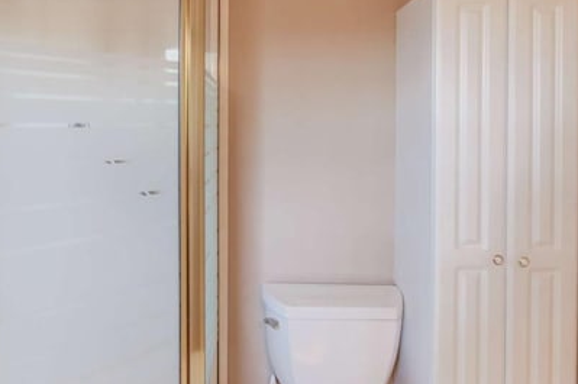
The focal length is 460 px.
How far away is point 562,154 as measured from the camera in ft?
4.65

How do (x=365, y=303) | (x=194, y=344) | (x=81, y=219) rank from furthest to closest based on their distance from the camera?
(x=365, y=303) → (x=194, y=344) → (x=81, y=219)

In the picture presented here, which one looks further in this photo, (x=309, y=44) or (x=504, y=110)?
(x=309, y=44)

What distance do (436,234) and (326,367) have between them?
60 cm

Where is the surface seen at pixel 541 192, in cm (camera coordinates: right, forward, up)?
(75, 143, 0)

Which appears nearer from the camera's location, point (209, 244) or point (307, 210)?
point (209, 244)

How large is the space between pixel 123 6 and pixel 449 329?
131cm

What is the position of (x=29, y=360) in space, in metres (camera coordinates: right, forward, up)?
(-0.57, 1.03, -0.37)

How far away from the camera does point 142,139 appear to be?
115 centimetres

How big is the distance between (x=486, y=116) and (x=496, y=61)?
0.54ft

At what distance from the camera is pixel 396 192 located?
1.81m

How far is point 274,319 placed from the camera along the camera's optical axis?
1.68 metres

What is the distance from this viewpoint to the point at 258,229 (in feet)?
5.91

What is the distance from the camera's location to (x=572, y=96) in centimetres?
140

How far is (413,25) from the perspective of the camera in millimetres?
1540

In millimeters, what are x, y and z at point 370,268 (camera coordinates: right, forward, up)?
(310, 1842, -291)

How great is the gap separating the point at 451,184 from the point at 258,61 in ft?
2.73

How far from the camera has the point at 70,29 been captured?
1.04 meters

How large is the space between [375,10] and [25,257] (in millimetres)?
1442

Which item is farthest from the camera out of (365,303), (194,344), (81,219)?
(365,303)

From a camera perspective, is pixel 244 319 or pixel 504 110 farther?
pixel 244 319

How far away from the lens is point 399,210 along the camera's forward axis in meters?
1.78

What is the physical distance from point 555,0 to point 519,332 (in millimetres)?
992
